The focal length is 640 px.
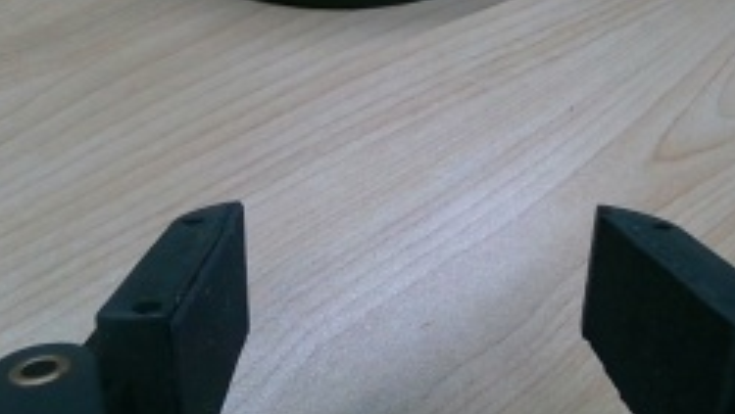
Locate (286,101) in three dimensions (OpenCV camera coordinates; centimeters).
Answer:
(-2.3, -3.0, 18.4)

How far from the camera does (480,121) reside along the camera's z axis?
0.182m

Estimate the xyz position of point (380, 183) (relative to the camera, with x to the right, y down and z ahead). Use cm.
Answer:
(0.3, -0.6, 16.6)

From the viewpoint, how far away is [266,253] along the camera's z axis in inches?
5.94

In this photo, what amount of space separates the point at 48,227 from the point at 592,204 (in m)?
0.136

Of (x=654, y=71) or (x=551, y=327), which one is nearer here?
(x=551, y=327)

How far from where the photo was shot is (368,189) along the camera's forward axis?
165mm

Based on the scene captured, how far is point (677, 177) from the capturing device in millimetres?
171

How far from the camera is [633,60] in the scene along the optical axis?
0.202 metres

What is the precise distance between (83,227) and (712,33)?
0.662ft

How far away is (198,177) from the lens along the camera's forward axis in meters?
0.165

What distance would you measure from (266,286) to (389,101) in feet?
0.228

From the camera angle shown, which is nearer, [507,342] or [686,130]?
[507,342]

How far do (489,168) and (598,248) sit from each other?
3.04 inches

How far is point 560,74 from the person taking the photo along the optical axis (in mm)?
196

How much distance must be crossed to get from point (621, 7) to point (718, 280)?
0.556 feet

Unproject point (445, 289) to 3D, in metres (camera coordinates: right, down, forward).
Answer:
(0.018, 0.019, 0.147)

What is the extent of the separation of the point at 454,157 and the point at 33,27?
0.459 ft

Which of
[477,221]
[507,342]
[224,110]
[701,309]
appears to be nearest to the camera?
[701,309]

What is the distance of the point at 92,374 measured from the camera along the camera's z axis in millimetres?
64

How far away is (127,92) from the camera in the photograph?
184 mm

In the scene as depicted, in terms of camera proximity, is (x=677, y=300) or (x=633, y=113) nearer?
(x=677, y=300)

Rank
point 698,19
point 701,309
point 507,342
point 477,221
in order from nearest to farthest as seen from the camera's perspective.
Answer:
point 701,309, point 507,342, point 477,221, point 698,19
